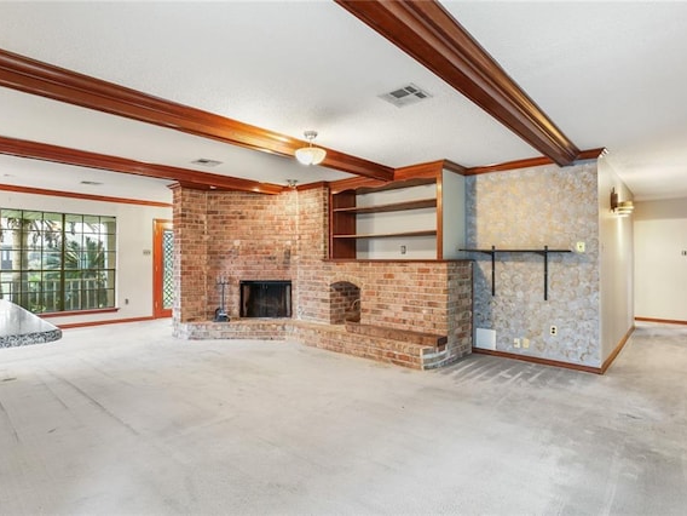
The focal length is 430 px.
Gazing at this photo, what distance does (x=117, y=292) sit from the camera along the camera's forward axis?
7788 millimetres

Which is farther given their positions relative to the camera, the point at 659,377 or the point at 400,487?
the point at 659,377

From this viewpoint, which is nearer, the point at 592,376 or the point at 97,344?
the point at 592,376

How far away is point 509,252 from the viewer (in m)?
5.15

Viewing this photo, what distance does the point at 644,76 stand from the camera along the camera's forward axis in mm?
2705

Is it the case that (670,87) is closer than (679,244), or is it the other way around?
(670,87)

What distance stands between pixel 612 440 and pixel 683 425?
715 mm

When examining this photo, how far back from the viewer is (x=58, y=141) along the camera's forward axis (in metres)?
4.12

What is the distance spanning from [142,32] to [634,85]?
9.86ft

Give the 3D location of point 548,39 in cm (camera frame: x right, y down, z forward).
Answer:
(107, -114, 226)

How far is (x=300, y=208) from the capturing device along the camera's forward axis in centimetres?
670

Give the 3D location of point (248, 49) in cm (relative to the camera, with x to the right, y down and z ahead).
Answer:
(-52, -114, 233)

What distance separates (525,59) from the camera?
2476 mm

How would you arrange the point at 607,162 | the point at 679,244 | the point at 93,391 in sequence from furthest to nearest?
the point at 679,244 > the point at 607,162 > the point at 93,391

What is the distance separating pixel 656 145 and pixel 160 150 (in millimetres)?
5060

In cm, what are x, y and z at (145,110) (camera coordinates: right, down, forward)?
(-143, -106, 307)

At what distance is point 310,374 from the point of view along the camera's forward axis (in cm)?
439

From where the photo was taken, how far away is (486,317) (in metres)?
5.36

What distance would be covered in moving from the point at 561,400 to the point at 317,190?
13.8 ft

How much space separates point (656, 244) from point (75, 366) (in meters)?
9.23

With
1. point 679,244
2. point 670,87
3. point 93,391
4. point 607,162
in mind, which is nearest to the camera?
point 670,87

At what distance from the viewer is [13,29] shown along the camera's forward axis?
2166 millimetres

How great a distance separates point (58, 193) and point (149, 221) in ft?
5.16
